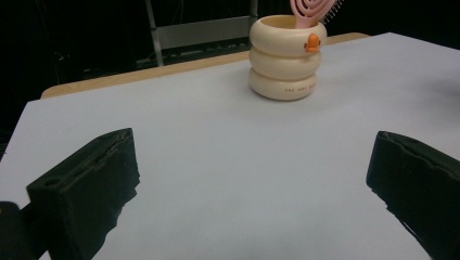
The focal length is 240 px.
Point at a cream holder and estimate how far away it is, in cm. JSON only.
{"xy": [284, 55], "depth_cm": 30.2}
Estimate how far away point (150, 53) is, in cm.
175.7
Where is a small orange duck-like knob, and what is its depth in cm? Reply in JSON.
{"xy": [311, 44], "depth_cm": 28.9}
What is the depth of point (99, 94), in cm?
37.3
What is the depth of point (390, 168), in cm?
7.7
